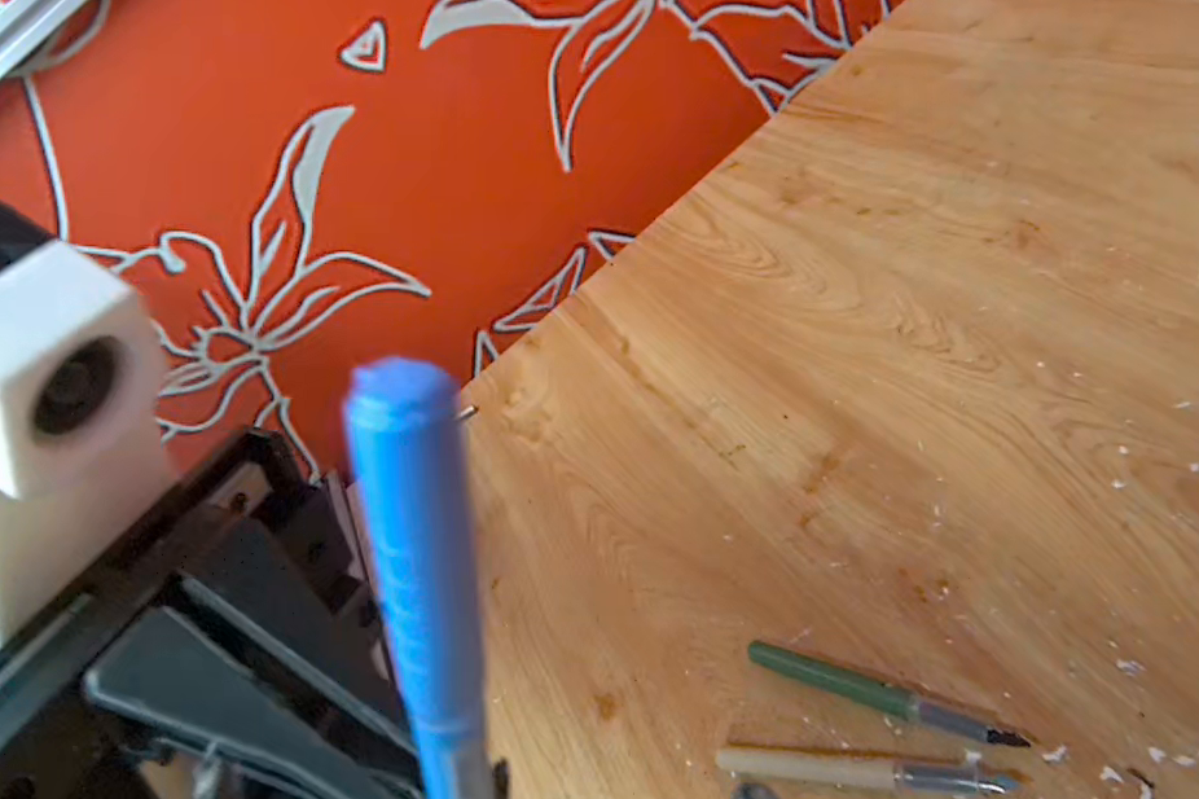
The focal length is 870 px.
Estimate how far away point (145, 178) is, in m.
0.680
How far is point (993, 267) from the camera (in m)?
0.511
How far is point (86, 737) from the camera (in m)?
0.177
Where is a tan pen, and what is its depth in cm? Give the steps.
Location: (844, 769)
Opposite edges: (716, 760), (1017, 784)
Size in pixels = √((1017 − 716)² + (784 − 760)²) = 302 px
True size ≈ 12.2 cm
Distance = focal length × true size / size in pixels = 870 × 12.2 / 302 = 35.1 cm
